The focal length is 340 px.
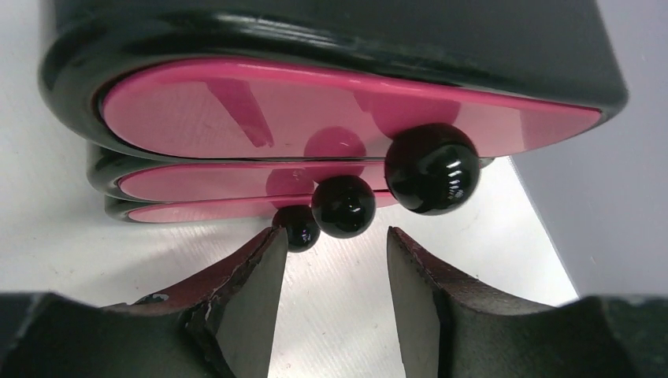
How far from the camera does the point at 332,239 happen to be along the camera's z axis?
261 mm

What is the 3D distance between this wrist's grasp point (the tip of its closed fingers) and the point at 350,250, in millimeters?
120

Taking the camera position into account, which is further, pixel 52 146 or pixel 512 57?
pixel 52 146

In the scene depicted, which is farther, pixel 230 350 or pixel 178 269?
pixel 178 269

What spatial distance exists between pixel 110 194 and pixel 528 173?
437 millimetres

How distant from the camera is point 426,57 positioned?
8.0 cm

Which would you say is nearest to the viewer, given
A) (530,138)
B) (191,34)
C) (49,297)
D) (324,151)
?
(49,297)

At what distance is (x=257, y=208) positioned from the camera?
0.649 ft

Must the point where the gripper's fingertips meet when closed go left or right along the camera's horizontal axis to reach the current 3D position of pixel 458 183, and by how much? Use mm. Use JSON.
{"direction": "right", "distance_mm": 39}

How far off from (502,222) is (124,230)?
13.45 inches

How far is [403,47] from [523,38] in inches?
1.95

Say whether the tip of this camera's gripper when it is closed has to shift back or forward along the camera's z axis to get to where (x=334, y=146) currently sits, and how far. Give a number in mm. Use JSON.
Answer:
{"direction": "back", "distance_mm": 33}

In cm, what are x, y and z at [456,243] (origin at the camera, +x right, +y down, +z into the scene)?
(11.1, 4.8, 32.3)

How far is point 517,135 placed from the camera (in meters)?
0.135

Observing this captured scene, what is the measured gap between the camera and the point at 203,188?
0.466 feet

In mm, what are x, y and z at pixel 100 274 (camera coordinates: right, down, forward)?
(-130, 44, 184)

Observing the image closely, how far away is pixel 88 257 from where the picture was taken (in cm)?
18.3

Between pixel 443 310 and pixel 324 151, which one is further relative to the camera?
pixel 324 151

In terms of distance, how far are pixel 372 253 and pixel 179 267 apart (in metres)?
0.142

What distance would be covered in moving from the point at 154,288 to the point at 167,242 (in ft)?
0.088

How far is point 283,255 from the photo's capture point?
0.151 meters

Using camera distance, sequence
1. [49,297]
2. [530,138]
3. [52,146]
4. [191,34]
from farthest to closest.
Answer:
[52,146]
[530,138]
[191,34]
[49,297]

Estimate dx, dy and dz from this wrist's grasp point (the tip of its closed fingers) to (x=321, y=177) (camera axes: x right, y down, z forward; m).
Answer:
(-0.007, -0.025, 0.005)

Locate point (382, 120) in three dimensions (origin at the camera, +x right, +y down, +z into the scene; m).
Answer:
(0.013, -0.021, 0.100)

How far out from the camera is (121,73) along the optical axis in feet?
0.210

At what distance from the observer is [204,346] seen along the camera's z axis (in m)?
0.062

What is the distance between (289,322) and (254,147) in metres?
0.159
